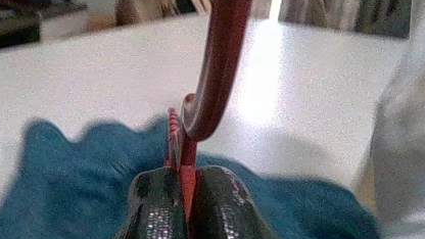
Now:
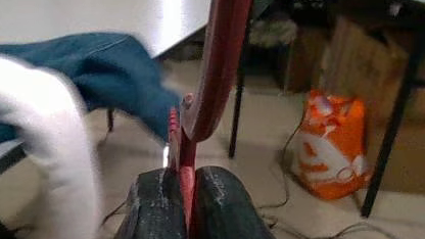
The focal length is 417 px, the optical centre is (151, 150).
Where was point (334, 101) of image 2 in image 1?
out of view
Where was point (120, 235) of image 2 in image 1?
on the gripper
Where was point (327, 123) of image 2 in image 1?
out of view
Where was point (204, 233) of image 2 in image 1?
on the gripper
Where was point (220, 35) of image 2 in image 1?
on the gripper
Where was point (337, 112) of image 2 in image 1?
out of view
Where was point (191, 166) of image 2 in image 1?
on the gripper
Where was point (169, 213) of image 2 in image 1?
on the gripper
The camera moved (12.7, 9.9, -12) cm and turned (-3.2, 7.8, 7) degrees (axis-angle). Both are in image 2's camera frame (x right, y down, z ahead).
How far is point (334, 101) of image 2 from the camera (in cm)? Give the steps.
In image 1: out of view, so can't triangulate
Depth ≈ 136.9 cm
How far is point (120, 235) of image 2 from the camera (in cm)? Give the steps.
In image 1: it moves with the camera, so can't triangulate
Depth ≈ 7.2 cm
